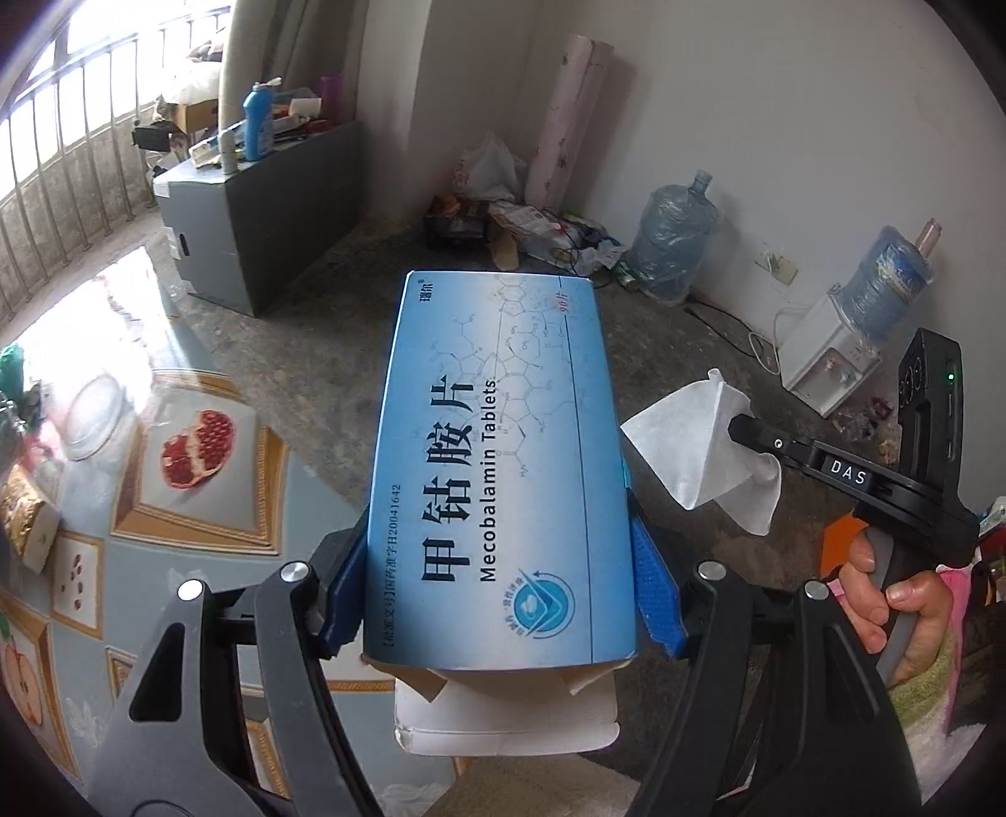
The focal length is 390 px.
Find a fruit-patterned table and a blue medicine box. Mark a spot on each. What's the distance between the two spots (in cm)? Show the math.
Fruit-patterned table: at (208, 491), depth ≈ 17.3 cm
Blue medicine box: at (497, 466), depth ≈ 10.1 cm
Gap across the image ≈ 17.7 cm
Depth gap = 17.3 − 10.1 = 7.2 cm
Straight-line distance = √(gap across the image² + depth gap²) = √(17.7² + 7.2²) = 19.1 cm
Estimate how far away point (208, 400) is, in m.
0.21
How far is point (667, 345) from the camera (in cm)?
112.8
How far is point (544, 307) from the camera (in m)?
0.13
